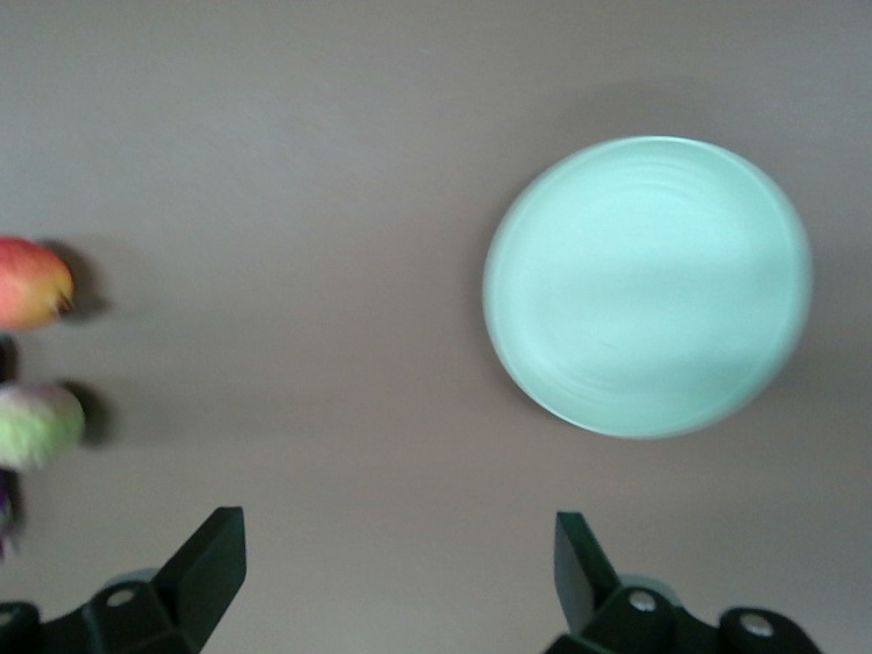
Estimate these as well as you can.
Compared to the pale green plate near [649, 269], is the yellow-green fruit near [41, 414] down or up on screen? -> down
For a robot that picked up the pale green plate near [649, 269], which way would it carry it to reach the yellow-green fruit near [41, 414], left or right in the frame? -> left
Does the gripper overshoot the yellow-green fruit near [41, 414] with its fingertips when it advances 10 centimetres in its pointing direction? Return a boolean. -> false
